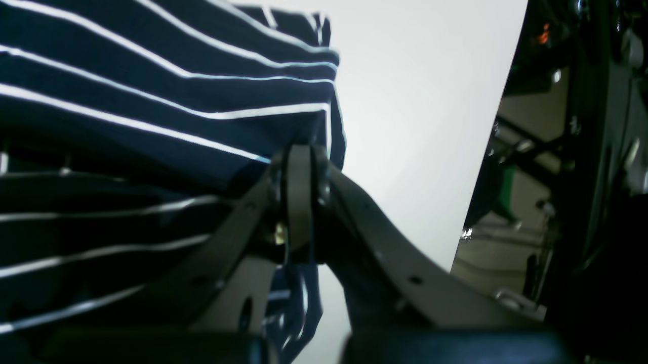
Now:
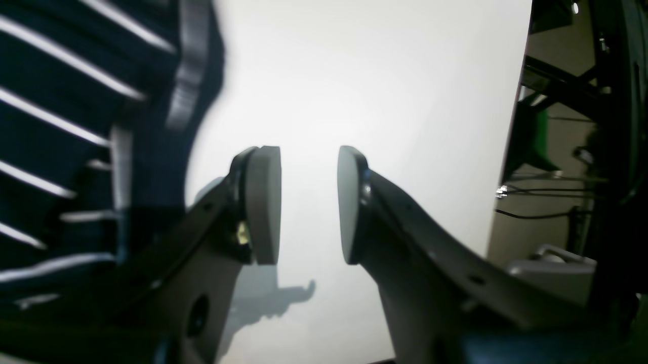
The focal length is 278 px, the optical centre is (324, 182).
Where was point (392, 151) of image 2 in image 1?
hidden
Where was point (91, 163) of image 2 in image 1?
moved
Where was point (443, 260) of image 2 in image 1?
on the gripper
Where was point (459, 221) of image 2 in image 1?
hidden
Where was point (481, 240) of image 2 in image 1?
hidden
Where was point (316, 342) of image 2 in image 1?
out of view
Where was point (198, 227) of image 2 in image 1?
on the gripper
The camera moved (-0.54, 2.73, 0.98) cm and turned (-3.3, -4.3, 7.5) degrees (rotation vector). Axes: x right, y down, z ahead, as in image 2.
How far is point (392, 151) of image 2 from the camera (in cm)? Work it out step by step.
In image 1: hidden, so can't triangulate
Depth ≈ 24.5 cm
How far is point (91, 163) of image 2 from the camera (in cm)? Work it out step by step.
In image 1: it moved, so can't triangulate
Depth ≈ 14.5 cm
